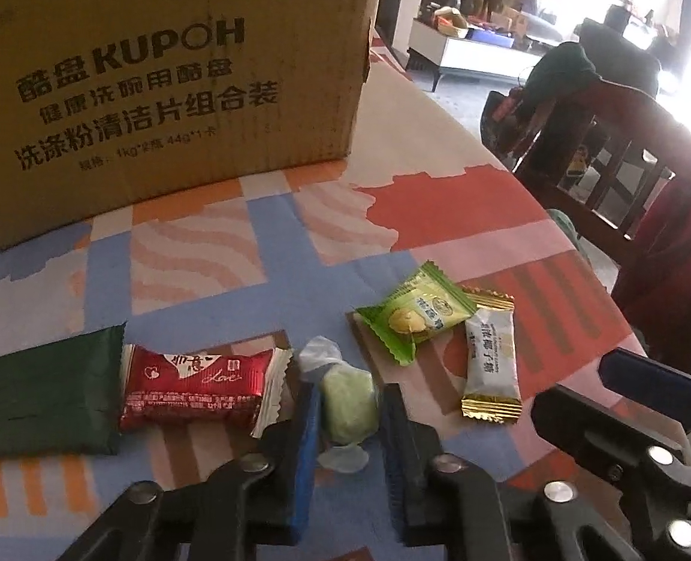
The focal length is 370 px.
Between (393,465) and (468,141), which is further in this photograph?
(468,141)

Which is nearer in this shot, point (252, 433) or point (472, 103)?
point (252, 433)

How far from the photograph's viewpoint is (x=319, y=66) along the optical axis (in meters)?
0.150

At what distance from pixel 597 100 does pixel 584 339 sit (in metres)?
0.354

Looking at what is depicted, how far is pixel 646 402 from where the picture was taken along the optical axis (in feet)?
0.343

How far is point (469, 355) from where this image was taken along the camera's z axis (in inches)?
5.27

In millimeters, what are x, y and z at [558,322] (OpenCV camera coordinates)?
(103, 19, 155)

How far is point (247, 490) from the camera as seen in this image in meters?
0.066

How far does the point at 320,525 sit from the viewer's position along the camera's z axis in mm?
98

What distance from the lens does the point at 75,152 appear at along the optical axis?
0.131 meters

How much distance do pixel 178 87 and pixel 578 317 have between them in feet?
0.709

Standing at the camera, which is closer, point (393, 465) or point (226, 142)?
point (393, 465)

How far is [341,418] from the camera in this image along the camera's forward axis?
4.32 inches

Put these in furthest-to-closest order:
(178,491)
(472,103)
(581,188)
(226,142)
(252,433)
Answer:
1. (472,103)
2. (581,188)
3. (226,142)
4. (252,433)
5. (178,491)

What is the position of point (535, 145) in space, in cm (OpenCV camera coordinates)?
(20.4, -14.8, 34.2)

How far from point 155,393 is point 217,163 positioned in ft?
0.400

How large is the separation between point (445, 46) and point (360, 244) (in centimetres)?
209.0

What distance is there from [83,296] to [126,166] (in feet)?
0.216

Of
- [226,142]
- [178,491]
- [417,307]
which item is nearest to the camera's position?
[178,491]

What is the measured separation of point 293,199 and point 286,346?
8.2 centimetres

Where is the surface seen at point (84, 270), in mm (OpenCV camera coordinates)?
(-126, -7, 146)

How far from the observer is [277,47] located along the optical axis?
13.5cm

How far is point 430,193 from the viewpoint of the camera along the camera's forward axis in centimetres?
19.9
